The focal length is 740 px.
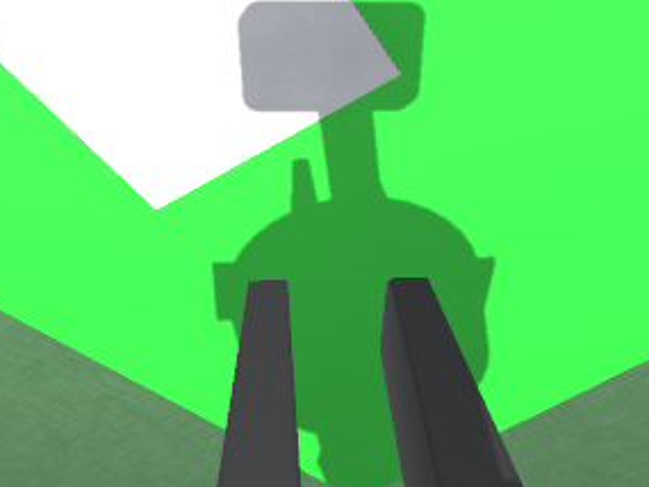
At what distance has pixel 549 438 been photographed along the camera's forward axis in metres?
1.756

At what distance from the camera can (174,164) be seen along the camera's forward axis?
223 millimetres

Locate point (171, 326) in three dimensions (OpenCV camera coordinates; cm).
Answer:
(-5.8, 3.0, 28.1)

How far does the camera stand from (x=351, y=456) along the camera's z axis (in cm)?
35.4

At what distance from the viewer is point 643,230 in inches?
10.45

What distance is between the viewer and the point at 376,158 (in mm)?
232

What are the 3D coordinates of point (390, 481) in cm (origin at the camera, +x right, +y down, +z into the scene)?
(2.9, 10.9, 37.2)

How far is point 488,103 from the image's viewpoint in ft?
0.725

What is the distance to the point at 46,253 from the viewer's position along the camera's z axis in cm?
24.9

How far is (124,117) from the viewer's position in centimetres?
20.9

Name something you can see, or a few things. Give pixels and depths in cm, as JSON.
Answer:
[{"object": "tile", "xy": [176, 14], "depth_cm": 18.7}]
